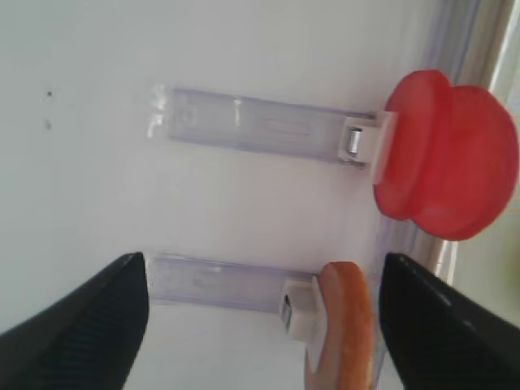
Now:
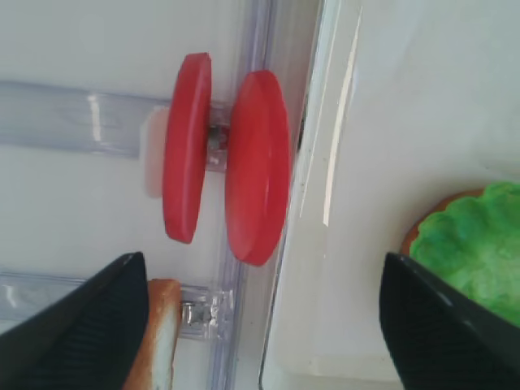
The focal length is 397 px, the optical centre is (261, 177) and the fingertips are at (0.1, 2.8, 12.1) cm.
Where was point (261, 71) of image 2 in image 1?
[474, 87]
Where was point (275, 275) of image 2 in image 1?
[440, 262]
